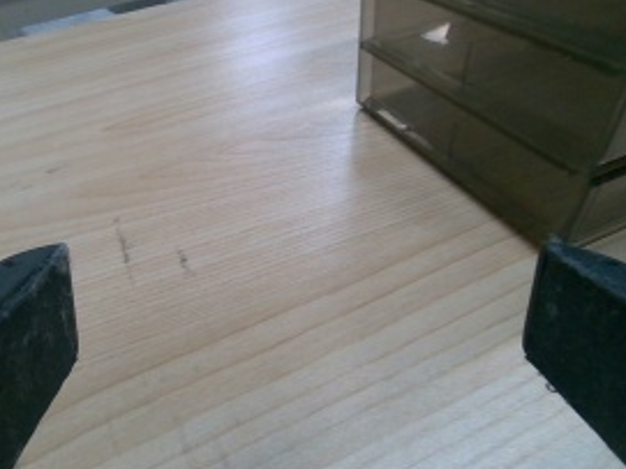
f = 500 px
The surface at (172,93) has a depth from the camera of 29.3 cm.
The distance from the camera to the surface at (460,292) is 18.2 cm.
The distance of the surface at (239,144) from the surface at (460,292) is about 13.0 cm.
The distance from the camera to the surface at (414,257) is 19.4 cm.
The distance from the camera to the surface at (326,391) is 15.3 cm.
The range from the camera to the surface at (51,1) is 116.2 cm.
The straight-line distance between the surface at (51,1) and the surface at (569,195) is 135.0 cm.
